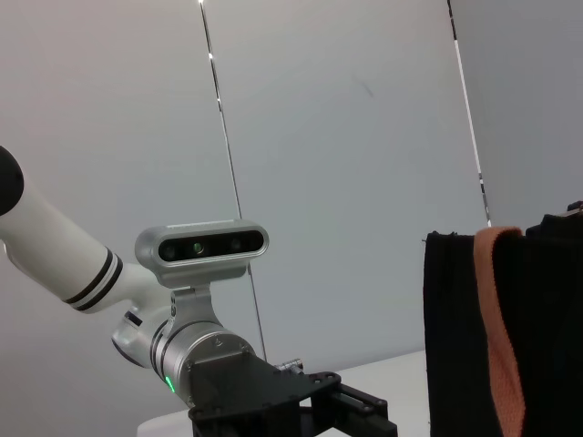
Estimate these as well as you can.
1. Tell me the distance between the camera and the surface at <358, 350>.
33.8 inches.
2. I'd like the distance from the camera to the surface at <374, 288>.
34.0 inches.
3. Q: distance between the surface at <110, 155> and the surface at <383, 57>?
17.4 inches.
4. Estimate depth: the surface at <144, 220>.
31.7 inches.
